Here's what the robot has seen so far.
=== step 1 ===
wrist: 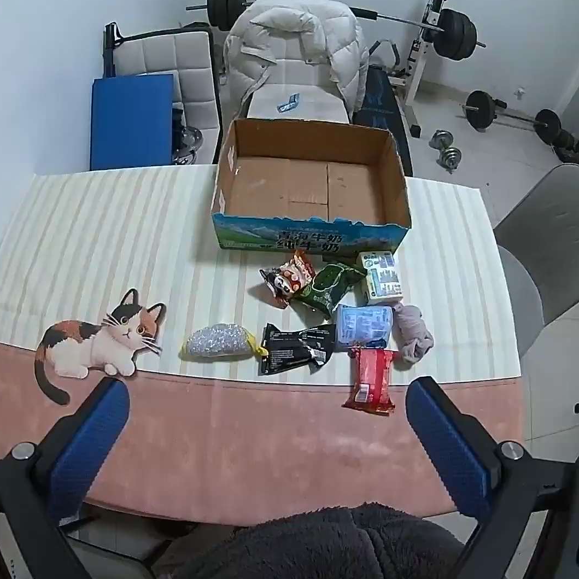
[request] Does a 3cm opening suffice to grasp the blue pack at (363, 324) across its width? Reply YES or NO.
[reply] NO
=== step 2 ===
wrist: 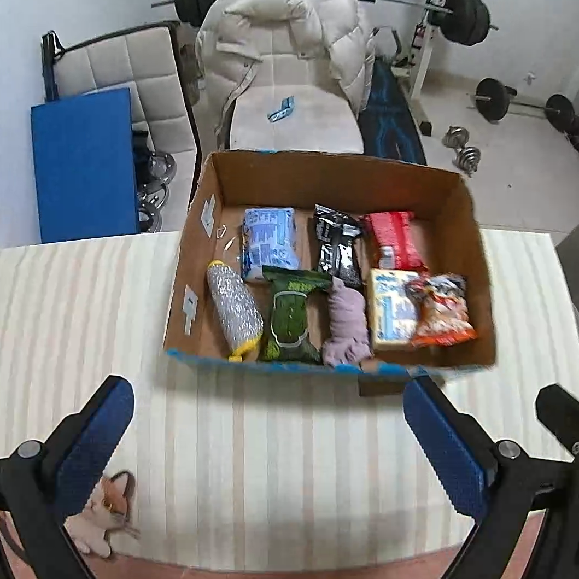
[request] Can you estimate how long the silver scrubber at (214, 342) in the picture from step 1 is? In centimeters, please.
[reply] Probably 12cm.
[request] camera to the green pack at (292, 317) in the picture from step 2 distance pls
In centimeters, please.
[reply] 36cm, roughly.
